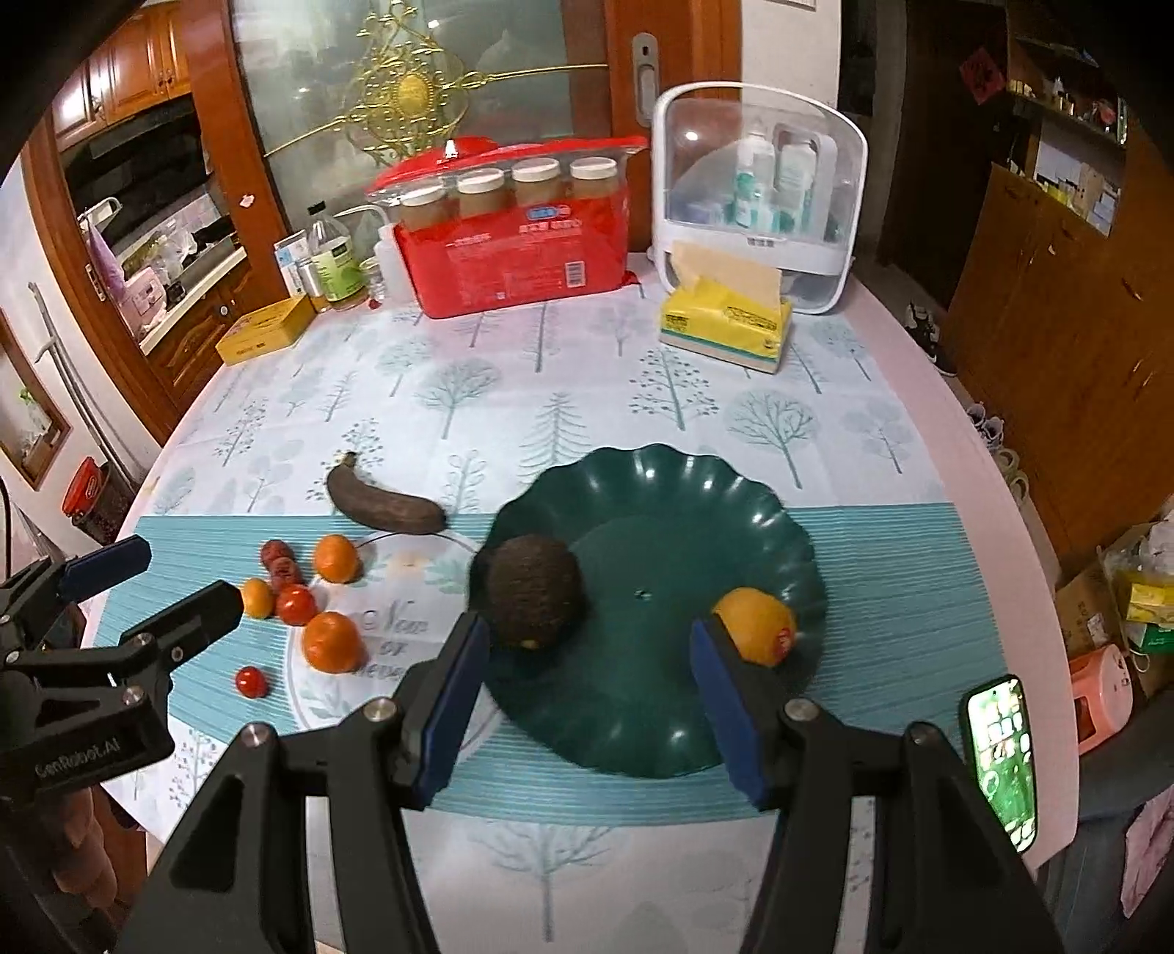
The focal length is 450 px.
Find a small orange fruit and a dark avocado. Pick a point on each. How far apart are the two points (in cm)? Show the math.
Small orange fruit: pixel (257, 596), depth ≈ 28.9 cm
Dark avocado: pixel (533, 591), depth ≈ 25.1 cm
Gap in the image plane ≈ 24.1 cm
Depth gap = 28.9 - 25.1 = 3.8 cm
Straight-line distance = sqrt(gap in the image plane^2 + depth gap^2) = sqrt(24.1^2 + 3.8^2) = 24.4 cm
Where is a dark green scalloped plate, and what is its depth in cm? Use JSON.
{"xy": [661, 463], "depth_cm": 34.2}
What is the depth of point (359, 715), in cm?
7.2
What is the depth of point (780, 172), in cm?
40.7
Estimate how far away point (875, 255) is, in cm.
231.0
